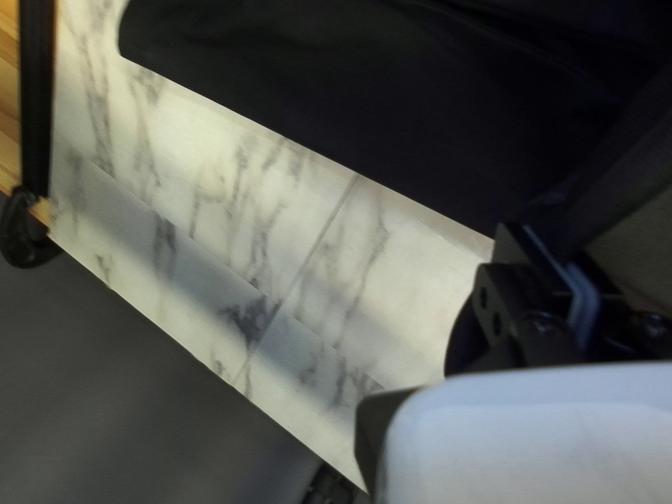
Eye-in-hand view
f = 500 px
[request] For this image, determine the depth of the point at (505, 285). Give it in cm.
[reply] Approximately 13.3 cm
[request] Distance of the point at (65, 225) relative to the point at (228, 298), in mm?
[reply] Approximately 219 mm
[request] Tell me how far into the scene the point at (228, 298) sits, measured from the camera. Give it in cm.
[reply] Approximately 48.9 cm
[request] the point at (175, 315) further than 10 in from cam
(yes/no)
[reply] Yes
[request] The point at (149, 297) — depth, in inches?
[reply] Approximately 21.6 in
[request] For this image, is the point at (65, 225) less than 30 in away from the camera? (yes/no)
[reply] Yes
